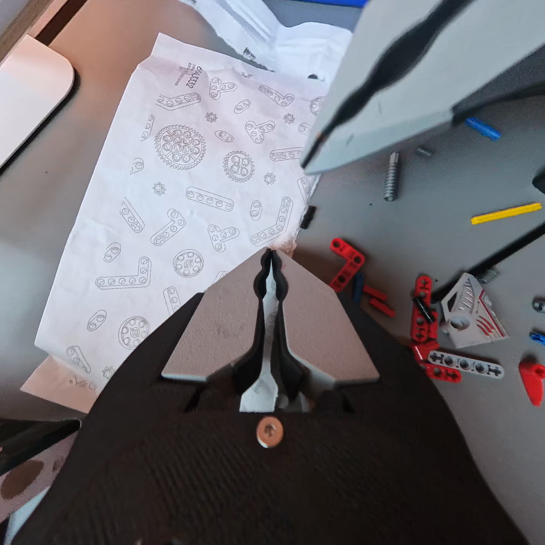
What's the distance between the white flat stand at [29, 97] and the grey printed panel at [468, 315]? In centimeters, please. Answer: Roughly 36.6 cm in a straight line.
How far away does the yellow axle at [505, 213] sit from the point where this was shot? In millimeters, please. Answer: The depth is 141 mm.
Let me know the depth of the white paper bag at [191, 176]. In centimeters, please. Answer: About 15.5 cm.
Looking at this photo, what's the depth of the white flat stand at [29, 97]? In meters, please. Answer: 0.195 m or so.
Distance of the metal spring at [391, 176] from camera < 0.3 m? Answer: yes
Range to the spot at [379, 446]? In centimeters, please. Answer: Somewhere near 4.8 cm.
